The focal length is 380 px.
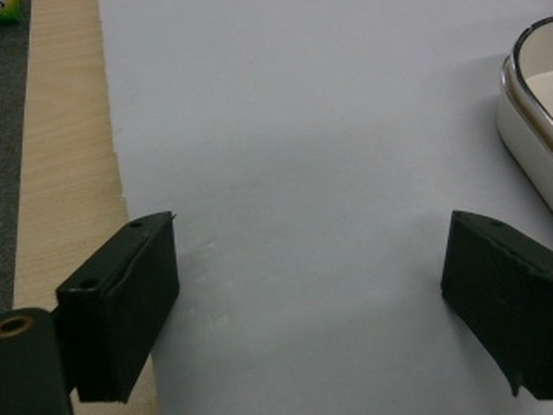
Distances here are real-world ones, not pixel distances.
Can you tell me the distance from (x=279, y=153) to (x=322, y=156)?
1.5cm

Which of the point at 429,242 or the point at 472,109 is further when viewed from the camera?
the point at 472,109

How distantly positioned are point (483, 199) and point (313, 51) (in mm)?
89

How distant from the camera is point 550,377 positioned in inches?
2.41

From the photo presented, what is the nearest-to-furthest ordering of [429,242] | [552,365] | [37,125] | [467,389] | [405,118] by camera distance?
1. [552,365]
2. [467,389]
3. [429,242]
4. [405,118]
5. [37,125]

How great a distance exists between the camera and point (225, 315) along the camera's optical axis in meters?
0.10

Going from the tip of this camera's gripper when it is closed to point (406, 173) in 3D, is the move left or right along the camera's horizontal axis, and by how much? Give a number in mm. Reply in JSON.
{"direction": "right", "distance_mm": 32}

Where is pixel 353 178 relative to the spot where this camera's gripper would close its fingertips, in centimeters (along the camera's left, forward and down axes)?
(-1.4, 1.1, -1.7)

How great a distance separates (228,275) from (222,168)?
1.50 inches

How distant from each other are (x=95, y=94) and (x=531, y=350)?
0.18 metres

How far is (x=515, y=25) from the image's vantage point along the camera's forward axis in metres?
0.16

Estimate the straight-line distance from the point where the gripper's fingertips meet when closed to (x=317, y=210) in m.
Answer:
0.009

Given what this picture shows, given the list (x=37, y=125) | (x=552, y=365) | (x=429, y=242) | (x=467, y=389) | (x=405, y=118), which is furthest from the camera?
(x=37, y=125)

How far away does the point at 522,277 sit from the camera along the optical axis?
6.5cm

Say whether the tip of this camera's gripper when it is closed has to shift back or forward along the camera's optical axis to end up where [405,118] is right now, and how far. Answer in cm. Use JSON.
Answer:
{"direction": "forward", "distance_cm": 2.4}

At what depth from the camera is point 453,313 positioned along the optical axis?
9.9 cm

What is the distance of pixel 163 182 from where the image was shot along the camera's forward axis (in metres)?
0.12

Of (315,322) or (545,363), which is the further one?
(315,322)

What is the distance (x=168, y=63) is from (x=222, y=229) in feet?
0.27

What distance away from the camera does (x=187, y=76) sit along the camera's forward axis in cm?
15.0

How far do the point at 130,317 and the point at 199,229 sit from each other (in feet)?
0.15

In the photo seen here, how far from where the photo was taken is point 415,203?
4.68 inches

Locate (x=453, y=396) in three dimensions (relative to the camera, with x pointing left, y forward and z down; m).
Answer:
(-0.043, 0.090, 0.046)

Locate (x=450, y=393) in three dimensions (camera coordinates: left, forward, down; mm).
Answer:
(-43, 91, 46)

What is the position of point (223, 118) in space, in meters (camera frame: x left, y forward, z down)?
(0.019, 0.138, -0.033)

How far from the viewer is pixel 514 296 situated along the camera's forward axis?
0.219ft

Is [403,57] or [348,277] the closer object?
[348,277]
